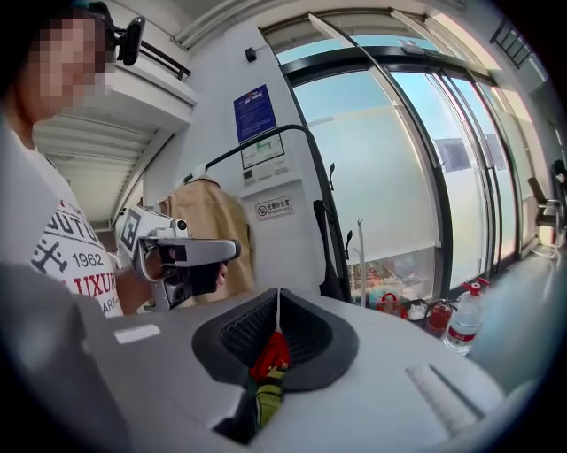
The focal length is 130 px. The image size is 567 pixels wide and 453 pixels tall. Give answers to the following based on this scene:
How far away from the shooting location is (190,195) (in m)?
0.610

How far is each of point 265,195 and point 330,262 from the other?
599 mm

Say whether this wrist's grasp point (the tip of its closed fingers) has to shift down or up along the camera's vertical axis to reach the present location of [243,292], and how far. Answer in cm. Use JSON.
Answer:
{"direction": "down", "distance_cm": 36.9}

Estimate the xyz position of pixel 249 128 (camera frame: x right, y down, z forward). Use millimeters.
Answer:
(-231, -690, 830)

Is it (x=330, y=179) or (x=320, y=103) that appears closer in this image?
(x=330, y=179)

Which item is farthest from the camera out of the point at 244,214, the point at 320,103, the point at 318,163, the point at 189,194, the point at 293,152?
the point at 320,103

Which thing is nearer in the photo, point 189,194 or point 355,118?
point 189,194

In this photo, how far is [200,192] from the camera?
26.47 inches

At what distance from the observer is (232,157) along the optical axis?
893 millimetres

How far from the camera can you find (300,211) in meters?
0.797

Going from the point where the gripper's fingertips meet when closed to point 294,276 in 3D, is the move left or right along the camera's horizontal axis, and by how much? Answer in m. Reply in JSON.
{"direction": "right", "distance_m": 0.091}

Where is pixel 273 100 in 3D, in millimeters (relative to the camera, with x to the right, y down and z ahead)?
(-59, -894, 757)

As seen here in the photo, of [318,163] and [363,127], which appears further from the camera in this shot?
[363,127]

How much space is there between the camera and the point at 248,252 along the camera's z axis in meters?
0.854

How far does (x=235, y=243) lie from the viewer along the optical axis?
15.5 centimetres

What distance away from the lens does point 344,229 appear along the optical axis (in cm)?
104.1

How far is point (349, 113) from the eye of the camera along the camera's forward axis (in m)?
0.937

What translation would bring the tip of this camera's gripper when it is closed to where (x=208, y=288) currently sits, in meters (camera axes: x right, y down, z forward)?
(-0.107, 0.049, 0.077)

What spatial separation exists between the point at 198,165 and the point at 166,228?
46.70 inches

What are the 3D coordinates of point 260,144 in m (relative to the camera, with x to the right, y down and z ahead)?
(-0.138, -0.533, 0.811)

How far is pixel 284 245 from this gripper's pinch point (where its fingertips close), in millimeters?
742

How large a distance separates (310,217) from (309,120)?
990mm

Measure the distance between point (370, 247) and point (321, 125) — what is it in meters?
1.161

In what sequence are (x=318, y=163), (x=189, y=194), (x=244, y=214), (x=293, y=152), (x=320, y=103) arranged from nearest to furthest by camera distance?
(x=318, y=163)
(x=189, y=194)
(x=293, y=152)
(x=244, y=214)
(x=320, y=103)

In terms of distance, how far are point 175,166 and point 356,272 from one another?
87.24 inches

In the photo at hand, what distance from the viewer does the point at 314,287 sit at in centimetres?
78.8

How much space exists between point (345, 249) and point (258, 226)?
57.6cm
